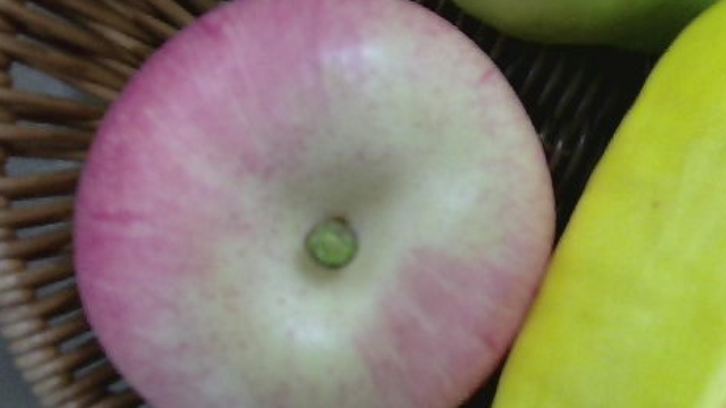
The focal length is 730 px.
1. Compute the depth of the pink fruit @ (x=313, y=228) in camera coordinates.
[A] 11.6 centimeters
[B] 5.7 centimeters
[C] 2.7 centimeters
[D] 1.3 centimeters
A
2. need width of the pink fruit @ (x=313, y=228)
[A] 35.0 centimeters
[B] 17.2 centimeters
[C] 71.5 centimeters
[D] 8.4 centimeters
D
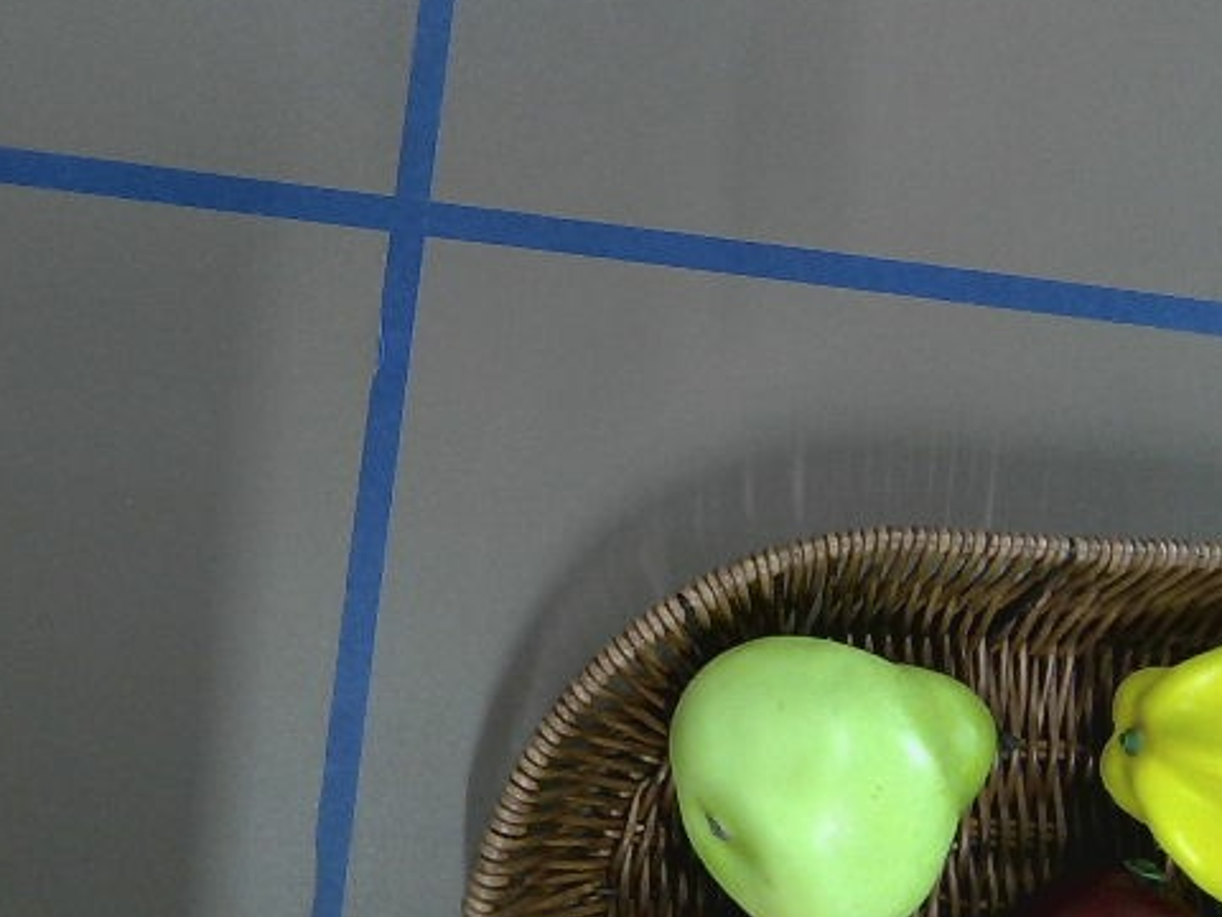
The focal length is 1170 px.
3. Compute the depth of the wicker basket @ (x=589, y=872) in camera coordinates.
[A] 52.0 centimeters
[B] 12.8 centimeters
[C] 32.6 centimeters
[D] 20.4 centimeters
C
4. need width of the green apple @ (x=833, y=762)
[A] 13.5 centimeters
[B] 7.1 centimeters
B
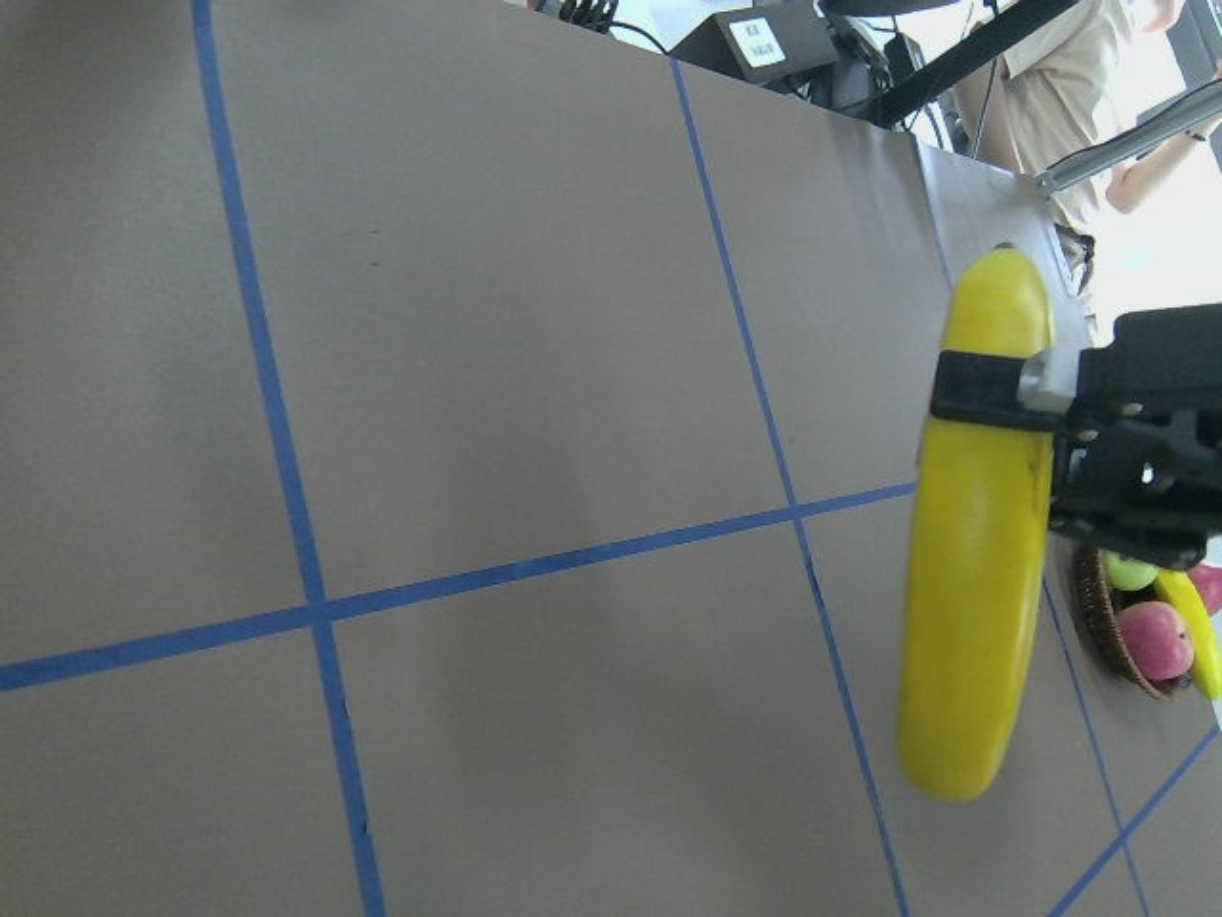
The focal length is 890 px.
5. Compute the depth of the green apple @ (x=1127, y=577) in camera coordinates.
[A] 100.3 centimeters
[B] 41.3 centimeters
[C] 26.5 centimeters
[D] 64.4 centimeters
A
